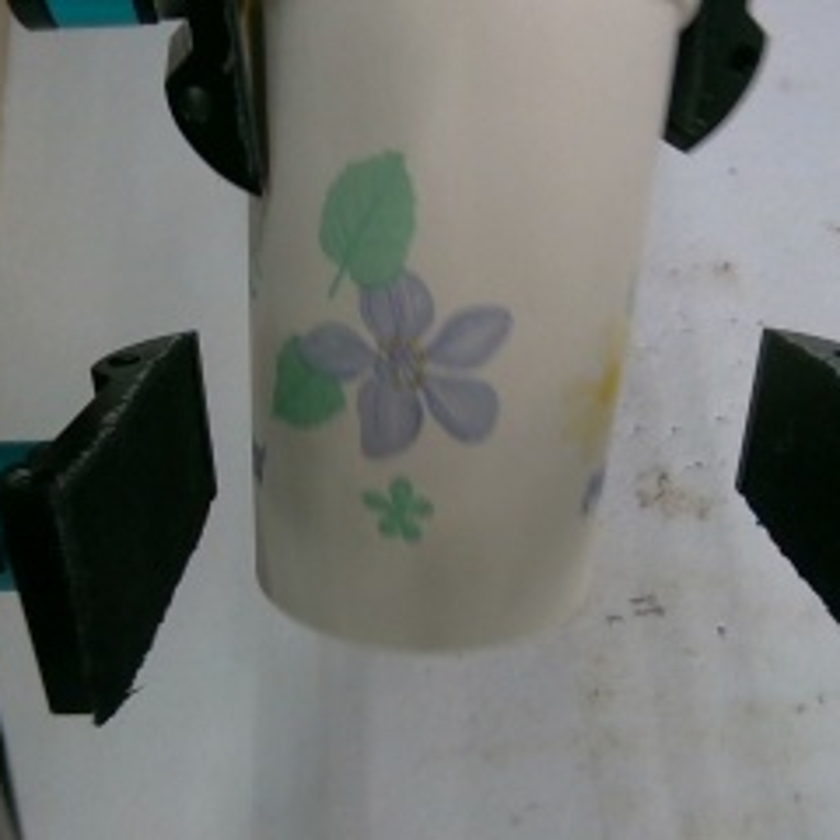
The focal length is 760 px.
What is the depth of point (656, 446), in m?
0.211
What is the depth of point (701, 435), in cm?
21.4
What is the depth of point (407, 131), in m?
0.071
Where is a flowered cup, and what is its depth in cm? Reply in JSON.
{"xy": [463, 113], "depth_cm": 7.0}
